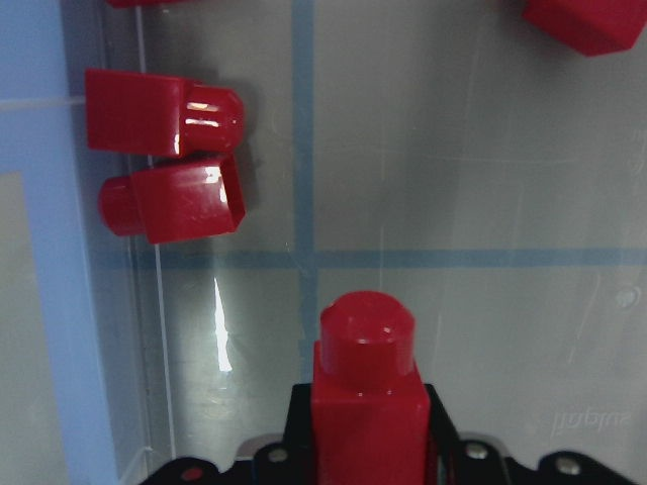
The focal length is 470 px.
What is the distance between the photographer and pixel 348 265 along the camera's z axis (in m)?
0.241

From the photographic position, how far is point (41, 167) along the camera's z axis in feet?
0.547

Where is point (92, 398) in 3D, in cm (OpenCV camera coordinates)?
(-10.4, 6.8, 20.8)

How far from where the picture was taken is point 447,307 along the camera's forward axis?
0.827 ft

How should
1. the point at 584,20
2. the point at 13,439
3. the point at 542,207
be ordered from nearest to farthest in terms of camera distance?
the point at 13,439
the point at 584,20
the point at 542,207

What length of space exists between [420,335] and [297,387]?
4.61 inches

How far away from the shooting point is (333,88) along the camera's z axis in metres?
0.216

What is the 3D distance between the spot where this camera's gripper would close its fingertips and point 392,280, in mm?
96

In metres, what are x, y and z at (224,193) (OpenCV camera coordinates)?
(-0.041, -0.021, 0.191)

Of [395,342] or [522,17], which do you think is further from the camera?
[522,17]

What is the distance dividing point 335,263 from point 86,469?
0.474 ft

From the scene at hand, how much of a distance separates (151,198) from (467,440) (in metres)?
0.146

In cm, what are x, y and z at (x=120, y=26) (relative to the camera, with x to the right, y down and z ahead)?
(-9.0, -9.5, 20.5)

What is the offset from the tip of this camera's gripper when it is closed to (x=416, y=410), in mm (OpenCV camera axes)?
(11, -14, -37)

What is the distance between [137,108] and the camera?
0.181 m

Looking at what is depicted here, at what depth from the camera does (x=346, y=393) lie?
0.126 metres

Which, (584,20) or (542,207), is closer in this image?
(584,20)

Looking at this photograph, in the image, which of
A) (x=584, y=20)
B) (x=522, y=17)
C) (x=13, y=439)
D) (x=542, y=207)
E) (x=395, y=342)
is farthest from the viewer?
(x=542, y=207)

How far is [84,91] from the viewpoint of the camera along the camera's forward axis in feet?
0.621

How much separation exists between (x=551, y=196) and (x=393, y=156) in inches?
3.30

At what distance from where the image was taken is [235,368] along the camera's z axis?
25.7 centimetres

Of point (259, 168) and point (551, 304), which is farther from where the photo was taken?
point (551, 304)

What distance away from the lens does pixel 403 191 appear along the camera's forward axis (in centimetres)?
23.2

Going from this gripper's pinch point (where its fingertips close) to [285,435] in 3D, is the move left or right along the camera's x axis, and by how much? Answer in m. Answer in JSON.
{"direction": "left", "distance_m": 0.023}

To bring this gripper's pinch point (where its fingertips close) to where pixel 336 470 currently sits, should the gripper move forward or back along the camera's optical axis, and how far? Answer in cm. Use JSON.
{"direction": "back", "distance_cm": 3.2}

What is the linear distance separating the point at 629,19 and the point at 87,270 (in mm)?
243

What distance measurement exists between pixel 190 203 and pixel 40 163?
54 millimetres
